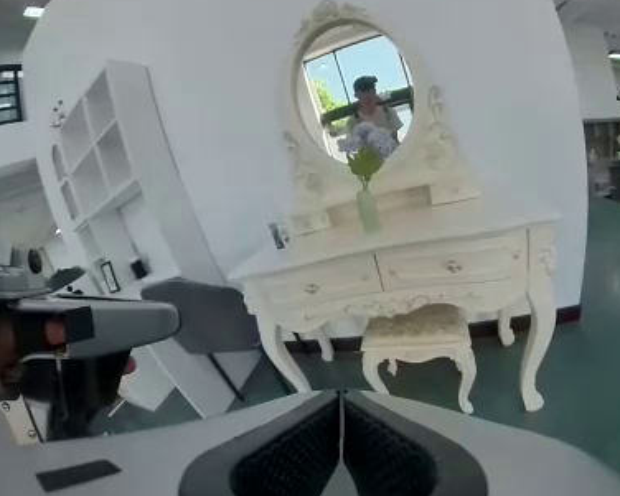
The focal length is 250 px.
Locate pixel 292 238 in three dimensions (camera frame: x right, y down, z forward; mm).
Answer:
(-69, -39, 989)

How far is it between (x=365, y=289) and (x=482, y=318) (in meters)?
0.775

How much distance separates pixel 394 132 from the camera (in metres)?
0.868

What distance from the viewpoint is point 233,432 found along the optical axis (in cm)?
6.8

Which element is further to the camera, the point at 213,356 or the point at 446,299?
the point at 213,356

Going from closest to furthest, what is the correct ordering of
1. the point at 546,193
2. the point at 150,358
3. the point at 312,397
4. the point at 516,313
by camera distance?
the point at 312,397 → the point at 546,193 → the point at 516,313 → the point at 150,358

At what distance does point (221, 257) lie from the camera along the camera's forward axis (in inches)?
54.28

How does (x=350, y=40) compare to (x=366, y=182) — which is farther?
(x=350, y=40)

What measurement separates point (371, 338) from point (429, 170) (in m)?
0.640

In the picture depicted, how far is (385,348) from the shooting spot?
75.1 cm

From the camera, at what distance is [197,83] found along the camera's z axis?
1052 mm

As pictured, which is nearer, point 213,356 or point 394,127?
point 394,127

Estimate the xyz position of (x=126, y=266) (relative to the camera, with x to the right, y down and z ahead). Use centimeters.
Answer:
(-123.6, 10.4, 153.2)

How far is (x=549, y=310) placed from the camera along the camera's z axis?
48.8cm

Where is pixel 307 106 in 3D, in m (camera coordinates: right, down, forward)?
(-0.022, -0.563, 0.937)

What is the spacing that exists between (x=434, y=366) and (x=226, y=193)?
51.30 inches

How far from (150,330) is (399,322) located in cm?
78.1

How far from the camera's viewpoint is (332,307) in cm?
74.2

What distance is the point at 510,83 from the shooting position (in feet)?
2.104

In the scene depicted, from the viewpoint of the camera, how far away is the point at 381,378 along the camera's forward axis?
3.543ft

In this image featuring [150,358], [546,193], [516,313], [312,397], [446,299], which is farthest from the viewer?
[150,358]

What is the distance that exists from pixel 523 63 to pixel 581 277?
3.187 ft

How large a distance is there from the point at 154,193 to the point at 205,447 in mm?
1332
